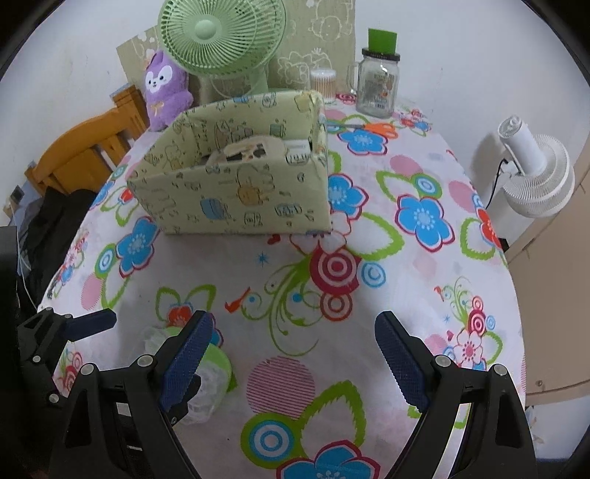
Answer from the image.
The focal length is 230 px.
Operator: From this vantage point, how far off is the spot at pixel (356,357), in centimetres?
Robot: In this image, the depth of the spot at pixel (356,357) is roughly 17.3 cm.
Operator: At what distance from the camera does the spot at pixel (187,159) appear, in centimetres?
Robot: In this image, the depth of the spot at pixel (187,159) is roughly 27.1 cm.
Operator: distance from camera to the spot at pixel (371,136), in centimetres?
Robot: Judging by eye, the spot at pixel (371,136) is 33.3 cm from the camera.
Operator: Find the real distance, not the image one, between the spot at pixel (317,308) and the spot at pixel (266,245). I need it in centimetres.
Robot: As the crow flies, the spot at pixel (317,308) to the spot at pixel (266,245) is 8.6 cm.
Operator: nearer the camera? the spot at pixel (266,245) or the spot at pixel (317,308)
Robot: Of the spot at pixel (317,308) and the spot at pixel (266,245), the one nearer the lens is the spot at pixel (317,308).
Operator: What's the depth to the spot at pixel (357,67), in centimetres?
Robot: Relative to the camera, the spot at pixel (357,67) sits at a depth of 31.9 cm.
